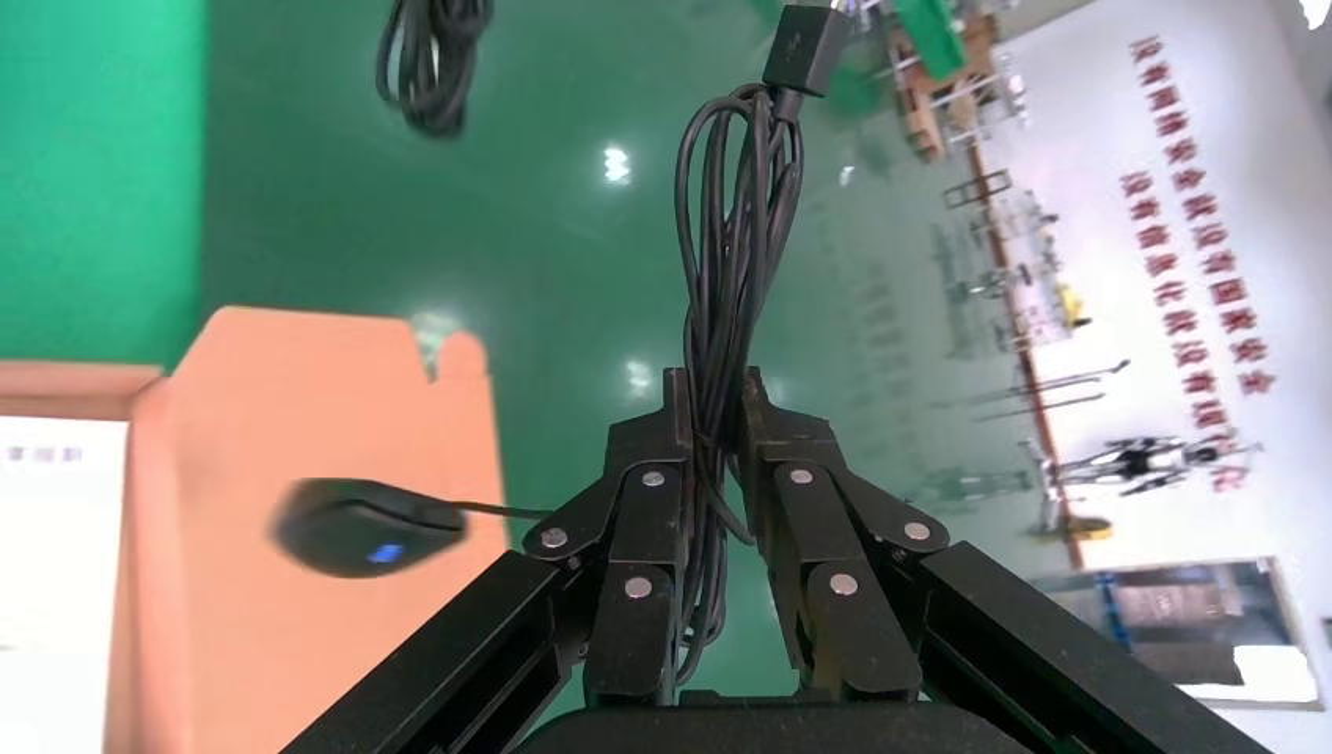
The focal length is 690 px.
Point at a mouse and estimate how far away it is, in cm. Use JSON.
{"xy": [358, 527], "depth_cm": 51.0}
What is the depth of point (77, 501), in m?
0.393
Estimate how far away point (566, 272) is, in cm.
80.7
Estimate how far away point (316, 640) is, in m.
0.474
